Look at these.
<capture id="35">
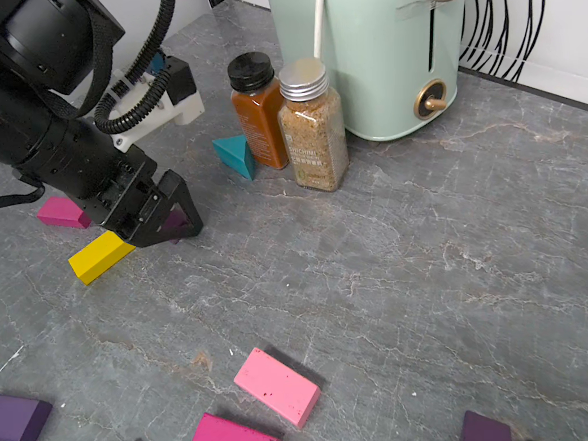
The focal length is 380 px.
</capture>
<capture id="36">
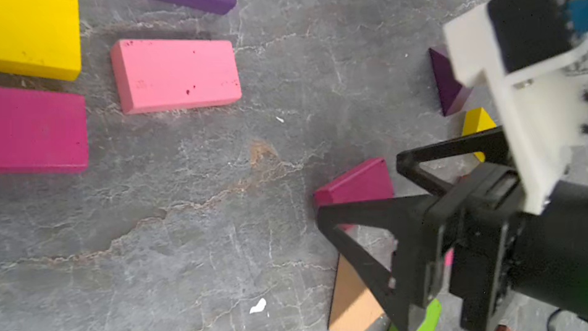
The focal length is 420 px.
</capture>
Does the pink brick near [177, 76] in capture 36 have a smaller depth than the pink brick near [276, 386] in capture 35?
Yep
